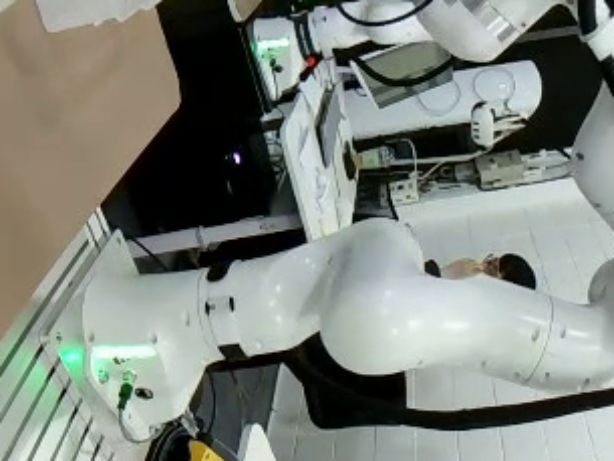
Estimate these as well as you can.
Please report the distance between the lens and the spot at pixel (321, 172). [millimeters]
2222 mm.
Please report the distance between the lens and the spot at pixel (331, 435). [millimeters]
3423 mm.
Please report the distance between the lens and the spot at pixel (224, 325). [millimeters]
798 mm.
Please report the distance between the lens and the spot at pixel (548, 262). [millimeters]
4120 mm.
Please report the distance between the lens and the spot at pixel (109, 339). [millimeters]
807 mm.
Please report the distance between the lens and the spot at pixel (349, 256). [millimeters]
781 mm.
